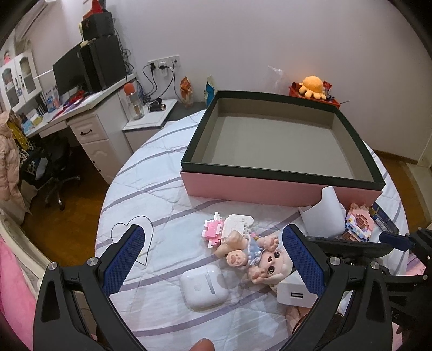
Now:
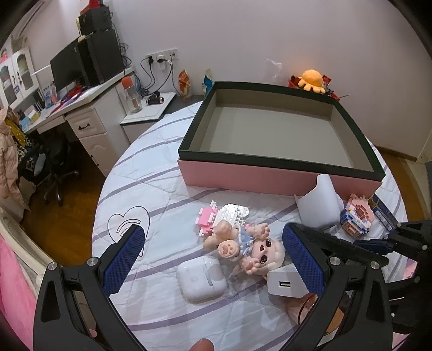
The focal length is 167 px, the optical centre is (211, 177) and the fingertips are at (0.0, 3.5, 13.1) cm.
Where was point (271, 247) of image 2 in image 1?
[279, 259]
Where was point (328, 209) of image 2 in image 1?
[334, 222]
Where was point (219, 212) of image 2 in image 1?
[225, 223]
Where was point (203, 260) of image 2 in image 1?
[205, 269]
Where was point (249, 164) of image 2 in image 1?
[252, 176]
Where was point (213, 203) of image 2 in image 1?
[217, 215]
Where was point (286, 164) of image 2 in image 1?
[290, 177]
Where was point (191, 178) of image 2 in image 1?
[194, 189]
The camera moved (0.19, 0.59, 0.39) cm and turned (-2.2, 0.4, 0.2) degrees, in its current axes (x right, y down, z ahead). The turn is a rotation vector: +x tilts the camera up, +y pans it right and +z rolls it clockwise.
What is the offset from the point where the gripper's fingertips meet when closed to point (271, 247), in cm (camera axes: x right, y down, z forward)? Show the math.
Match in image 1: (279, 259)
Lens distortion: too large to triangulate
Depth ≈ 13.5 cm
Right of the camera ≈ 5.4 cm
Down from the camera ≈ 6.4 cm
Offset = (right, down, depth) - fingertips = (5.4, 6.4, 13.5) - (0.0, 3.5, 13.1) = (5.4, 2.9, 0.4) cm
If I closed now, would that point be between the fingertips? no
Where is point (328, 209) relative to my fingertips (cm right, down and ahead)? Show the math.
Match in image 1: (334, 222)
Lens distortion: too large to triangulate
Depth ≈ 13.9 cm
Right of the camera ≈ 12.1 cm
Down from the camera ≈ 3.3 cm
Offset = (right, down, depth) - fingertips = (12.1, 3.3, 13.9) - (0.0, 3.5, 13.1) = (12.1, -0.2, 0.8) cm
If I closed now, would that point be between the fingertips? no
